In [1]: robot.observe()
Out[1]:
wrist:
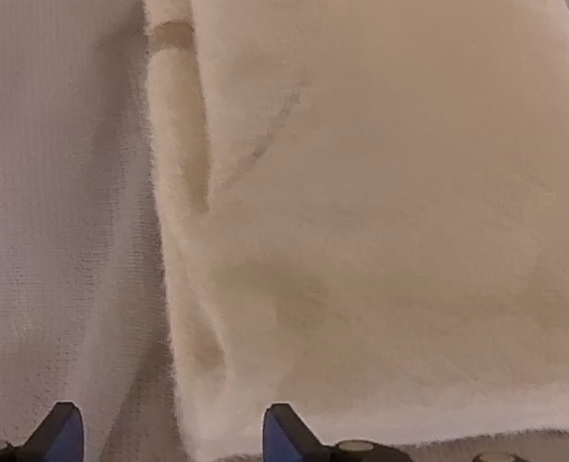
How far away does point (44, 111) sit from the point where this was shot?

~258mm.

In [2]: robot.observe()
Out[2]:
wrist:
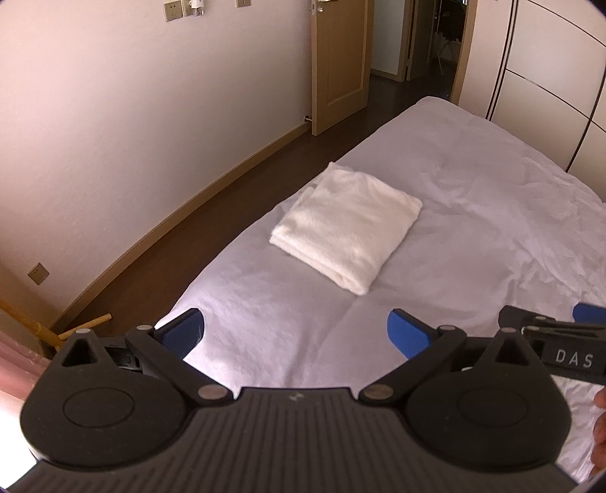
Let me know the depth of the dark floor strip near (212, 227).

~1350mm.

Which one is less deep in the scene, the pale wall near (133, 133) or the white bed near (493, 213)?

The white bed.

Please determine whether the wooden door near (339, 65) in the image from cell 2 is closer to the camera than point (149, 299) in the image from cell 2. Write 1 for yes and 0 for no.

0

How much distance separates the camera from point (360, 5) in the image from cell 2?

~1351mm.

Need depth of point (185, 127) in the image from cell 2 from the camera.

~1118mm.

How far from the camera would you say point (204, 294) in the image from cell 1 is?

~233mm.

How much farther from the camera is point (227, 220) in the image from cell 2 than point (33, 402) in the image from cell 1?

1166mm.

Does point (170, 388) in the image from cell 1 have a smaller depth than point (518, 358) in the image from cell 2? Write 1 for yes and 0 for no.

0

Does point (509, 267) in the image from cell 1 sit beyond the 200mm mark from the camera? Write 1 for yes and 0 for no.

1

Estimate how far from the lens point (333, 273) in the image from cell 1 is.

~245mm.

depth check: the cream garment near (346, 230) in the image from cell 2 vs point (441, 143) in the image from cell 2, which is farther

Point (441, 143) in the image from cell 2.

